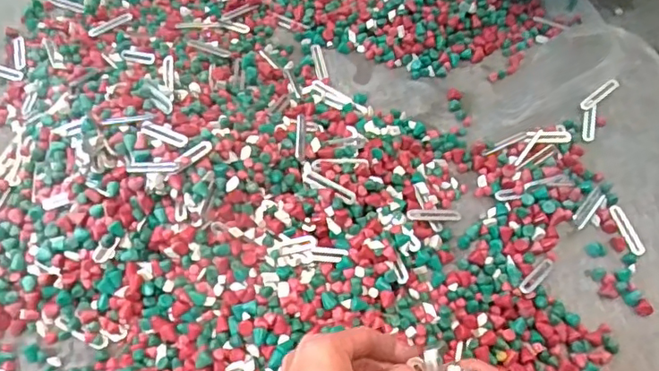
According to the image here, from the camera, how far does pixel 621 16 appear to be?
746 millimetres

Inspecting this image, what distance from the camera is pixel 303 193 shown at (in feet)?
1.853

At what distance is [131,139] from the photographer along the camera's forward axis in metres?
0.556

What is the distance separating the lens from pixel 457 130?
65.2cm

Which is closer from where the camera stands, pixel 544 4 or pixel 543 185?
pixel 543 185

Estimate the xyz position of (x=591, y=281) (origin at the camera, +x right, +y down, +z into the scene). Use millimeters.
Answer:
(265, 98, 561)

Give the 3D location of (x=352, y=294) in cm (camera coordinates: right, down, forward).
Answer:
(2.2, 10.4, 52.7)

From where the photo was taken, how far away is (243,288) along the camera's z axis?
1.720ft

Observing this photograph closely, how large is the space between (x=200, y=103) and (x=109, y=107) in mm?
95

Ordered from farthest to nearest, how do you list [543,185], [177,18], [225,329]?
[177,18] > [543,185] > [225,329]

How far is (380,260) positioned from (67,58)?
0.454m

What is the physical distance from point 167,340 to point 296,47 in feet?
1.271

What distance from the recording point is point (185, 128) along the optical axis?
0.558 m

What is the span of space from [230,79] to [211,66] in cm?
2.7

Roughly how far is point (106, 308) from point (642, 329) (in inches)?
20.47

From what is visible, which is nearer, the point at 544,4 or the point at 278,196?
the point at 278,196

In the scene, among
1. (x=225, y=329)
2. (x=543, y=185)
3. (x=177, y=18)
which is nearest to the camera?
(x=225, y=329)

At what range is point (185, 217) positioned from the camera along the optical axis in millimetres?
536

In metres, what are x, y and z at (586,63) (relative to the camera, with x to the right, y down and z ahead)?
(0.315, -0.149, 0.676)

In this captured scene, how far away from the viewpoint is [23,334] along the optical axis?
53.4 cm

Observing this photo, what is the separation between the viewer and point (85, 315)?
0.538 metres

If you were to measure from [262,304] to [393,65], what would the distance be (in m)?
0.348

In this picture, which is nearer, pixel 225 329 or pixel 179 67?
pixel 225 329
